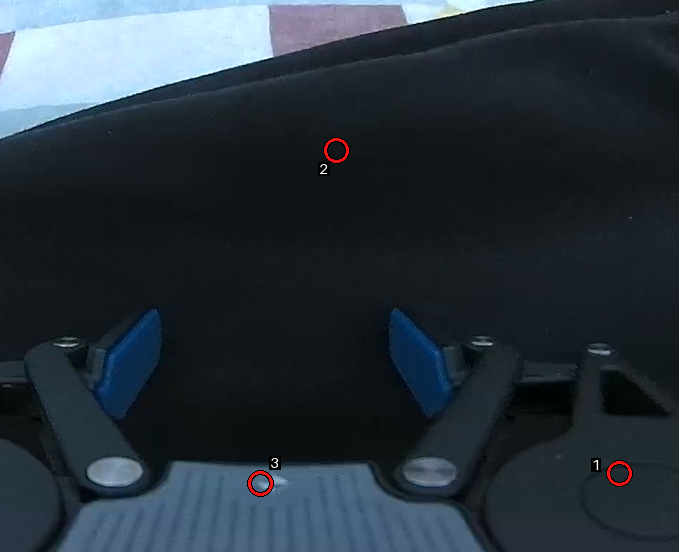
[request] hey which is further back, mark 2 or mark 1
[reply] mark 2
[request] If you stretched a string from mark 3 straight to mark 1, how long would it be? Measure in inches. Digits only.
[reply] 2.0
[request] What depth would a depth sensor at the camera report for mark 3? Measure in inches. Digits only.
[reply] 2.6
